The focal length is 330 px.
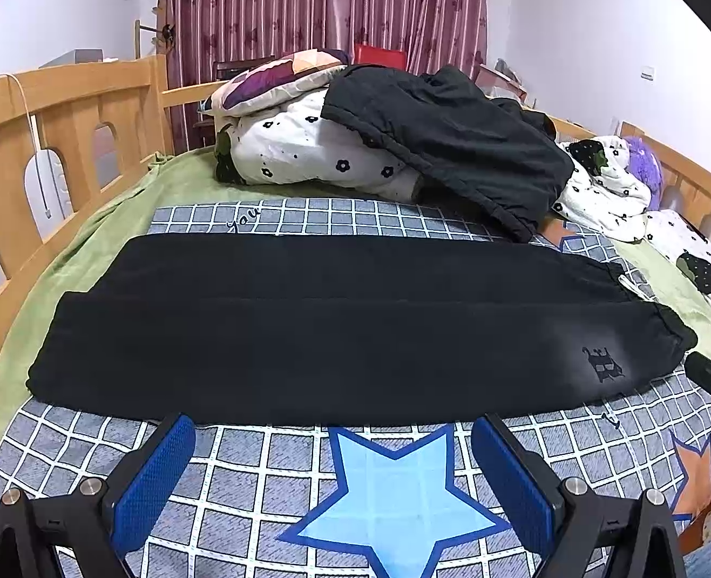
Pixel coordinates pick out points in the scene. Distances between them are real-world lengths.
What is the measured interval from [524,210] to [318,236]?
38.3 cm

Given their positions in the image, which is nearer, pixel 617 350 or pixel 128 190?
pixel 617 350

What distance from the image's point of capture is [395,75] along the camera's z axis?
24.43 inches

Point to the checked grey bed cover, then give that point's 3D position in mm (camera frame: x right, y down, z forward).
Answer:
[241,490], at (-86, 153, 210)

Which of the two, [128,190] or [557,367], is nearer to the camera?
[557,367]

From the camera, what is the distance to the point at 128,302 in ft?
1.109

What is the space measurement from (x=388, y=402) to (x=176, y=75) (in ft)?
8.282

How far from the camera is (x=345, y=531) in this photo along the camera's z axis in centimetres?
19.2

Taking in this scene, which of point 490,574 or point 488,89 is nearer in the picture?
point 490,574

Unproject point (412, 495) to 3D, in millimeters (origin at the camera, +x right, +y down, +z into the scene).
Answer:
(47, 157, 219)

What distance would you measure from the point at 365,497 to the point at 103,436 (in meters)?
0.245

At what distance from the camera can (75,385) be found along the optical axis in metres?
0.246

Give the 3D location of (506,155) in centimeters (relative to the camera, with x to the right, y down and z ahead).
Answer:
(29.2, -26.2, 55.9)

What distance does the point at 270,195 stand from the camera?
68.7 cm

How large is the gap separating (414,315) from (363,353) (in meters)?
0.079

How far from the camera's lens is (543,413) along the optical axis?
28.8 cm

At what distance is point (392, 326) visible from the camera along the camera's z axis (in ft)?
1.162

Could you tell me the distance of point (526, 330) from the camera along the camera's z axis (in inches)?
14.04
